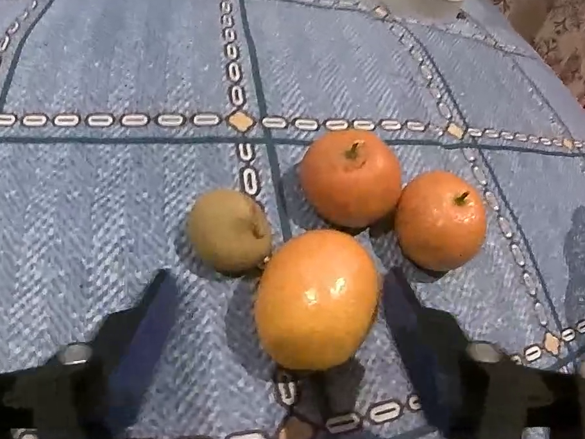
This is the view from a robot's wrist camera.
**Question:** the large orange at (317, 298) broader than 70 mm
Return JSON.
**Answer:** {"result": false}

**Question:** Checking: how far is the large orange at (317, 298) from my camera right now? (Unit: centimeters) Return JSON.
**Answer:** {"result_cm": 10.2}

